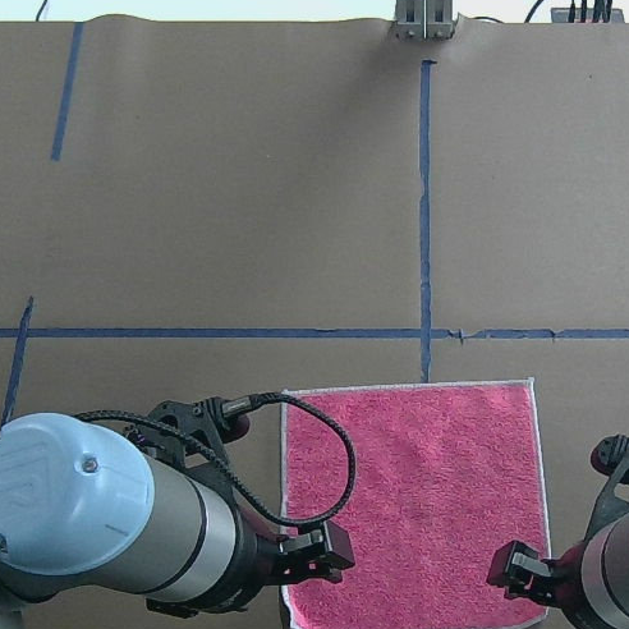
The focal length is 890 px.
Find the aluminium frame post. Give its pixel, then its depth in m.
(423, 10), 0.991 m
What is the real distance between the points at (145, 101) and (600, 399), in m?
0.600
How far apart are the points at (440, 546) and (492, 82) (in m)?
0.545
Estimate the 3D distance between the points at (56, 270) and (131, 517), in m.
0.581
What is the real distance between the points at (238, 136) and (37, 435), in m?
0.649
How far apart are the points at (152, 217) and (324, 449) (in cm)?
32.5
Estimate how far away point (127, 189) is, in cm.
95.4
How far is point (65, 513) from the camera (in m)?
0.409
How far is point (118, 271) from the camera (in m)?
0.922
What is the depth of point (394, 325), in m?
0.902
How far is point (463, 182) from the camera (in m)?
0.965
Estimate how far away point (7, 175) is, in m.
0.963
